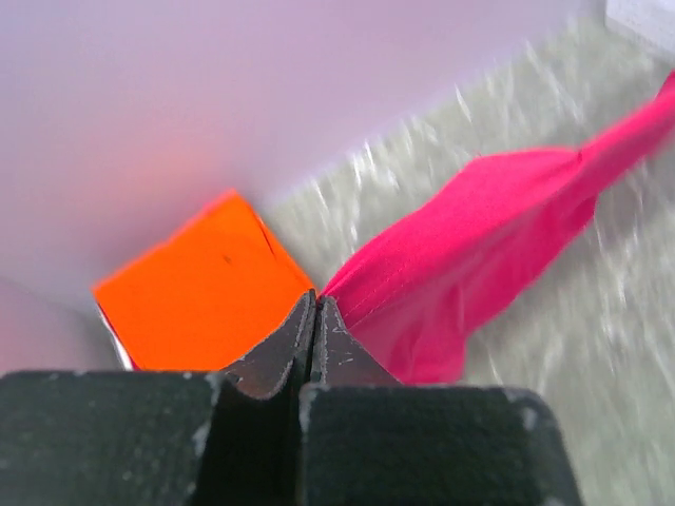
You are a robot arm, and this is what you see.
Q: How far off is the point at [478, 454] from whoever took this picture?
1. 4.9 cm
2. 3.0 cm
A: 2. 3.0 cm
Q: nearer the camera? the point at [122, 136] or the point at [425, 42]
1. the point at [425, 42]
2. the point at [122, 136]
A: 2. the point at [122, 136]
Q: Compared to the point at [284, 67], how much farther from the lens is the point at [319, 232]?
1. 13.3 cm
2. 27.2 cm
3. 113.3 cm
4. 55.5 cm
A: 1. 13.3 cm
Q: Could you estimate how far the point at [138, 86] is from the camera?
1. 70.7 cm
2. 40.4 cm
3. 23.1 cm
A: 2. 40.4 cm
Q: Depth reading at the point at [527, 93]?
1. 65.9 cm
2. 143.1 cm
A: 1. 65.9 cm
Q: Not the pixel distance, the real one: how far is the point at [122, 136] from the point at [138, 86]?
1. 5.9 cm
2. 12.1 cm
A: 1. 5.9 cm
